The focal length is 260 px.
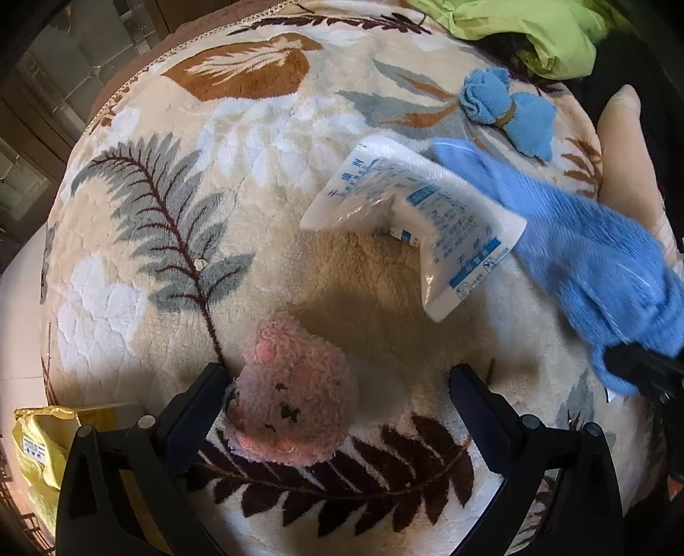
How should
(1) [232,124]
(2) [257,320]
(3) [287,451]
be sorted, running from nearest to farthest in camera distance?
(3) [287,451] → (2) [257,320] → (1) [232,124]

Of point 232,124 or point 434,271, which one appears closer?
point 434,271

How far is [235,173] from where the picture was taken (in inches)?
4.73

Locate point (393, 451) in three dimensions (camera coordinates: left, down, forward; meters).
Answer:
(-0.023, 0.069, 0.095)

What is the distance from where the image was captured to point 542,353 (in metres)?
0.10

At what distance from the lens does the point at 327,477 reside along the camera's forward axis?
0.308ft

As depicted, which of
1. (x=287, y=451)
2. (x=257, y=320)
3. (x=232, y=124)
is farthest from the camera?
(x=232, y=124)

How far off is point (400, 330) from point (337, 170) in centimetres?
7.8

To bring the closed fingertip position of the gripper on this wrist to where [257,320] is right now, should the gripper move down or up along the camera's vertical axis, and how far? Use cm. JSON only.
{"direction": "up", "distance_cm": 2.2}

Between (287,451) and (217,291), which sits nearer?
(287,451)

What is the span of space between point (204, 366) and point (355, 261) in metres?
0.08

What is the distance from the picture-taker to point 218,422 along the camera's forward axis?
3.86 inches

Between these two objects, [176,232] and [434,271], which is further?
[176,232]

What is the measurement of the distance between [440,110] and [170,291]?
0.19 metres

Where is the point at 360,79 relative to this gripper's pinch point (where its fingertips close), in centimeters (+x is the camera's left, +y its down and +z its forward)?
(-1.4, -17.9, 0.8)

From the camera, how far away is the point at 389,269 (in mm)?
109

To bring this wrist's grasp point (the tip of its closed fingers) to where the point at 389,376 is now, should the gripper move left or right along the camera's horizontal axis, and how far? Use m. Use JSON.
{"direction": "right", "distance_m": 0.020}

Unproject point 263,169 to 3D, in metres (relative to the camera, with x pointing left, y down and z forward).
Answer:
(0.039, -0.061, 0.120)

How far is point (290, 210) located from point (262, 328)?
0.06 m

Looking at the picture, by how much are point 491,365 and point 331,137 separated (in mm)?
138

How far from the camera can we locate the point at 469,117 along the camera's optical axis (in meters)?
0.13

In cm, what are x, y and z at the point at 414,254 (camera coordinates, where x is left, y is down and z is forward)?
(-3.2, -1.5, 11.0)

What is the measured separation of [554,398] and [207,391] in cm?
17.0

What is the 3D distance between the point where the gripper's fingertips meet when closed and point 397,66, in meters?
0.21

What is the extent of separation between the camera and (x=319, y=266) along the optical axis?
0.11 meters

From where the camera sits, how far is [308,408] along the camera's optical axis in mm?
77

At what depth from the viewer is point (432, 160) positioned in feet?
0.40
